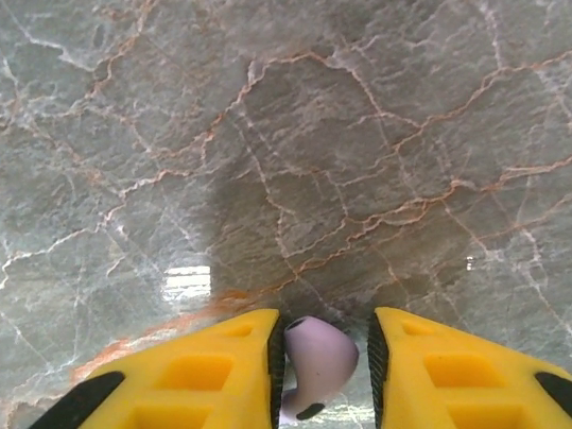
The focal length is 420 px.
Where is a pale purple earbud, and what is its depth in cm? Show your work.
Position in the image: (319, 363)
Edge pixels: (292, 369), (354, 372)
Size in the image = sqrt((354 - 292)**2 + (372 - 369)**2) = 62 px
Physical size ~ 1.3 cm
Distance from the camera = focal length * physical size / size in the image = 420 * 1.3 / 62 = 8.8 cm
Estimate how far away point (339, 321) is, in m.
0.092
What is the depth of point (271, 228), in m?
0.086
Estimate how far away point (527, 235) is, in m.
0.084
